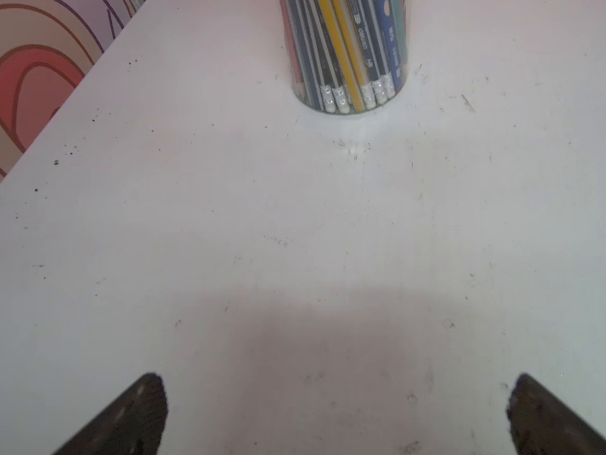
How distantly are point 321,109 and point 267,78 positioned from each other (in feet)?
0.187

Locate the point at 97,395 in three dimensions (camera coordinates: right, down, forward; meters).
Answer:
(-0.088, 0.067, 0.165)

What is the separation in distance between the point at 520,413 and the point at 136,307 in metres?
0.165

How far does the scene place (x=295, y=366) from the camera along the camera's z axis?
0.507 ft

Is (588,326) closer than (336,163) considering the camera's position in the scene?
Yes

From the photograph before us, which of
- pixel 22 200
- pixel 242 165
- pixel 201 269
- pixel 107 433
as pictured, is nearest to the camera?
pixel 107 433

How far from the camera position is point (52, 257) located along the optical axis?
8.19 inches

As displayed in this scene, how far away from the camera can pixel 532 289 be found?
15.1 centimetres

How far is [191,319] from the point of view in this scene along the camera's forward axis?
0.571 feet

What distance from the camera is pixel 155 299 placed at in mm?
183

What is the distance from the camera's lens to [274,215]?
19.5 cm

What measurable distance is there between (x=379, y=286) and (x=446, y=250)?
0.037 meters

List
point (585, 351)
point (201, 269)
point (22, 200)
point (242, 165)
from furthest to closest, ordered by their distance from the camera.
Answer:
point (22, 200) > point (242, 165) > point (201, 269) > point (585, 351)

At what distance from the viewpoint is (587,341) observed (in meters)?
0.138

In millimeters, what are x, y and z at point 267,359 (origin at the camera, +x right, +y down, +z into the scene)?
(-15, 52, 158)

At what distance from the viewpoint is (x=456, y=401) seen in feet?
0.449

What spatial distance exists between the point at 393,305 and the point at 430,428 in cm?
4.5

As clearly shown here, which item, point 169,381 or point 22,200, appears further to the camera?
point 22,200

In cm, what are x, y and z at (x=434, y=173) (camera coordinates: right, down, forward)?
(7.5, -2.9, 19.0)

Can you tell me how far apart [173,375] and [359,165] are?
13.5 centimetres

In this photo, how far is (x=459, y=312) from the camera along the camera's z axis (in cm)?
15.2

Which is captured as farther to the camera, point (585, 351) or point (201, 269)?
point (201, 269)

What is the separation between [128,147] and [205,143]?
0.182 ft
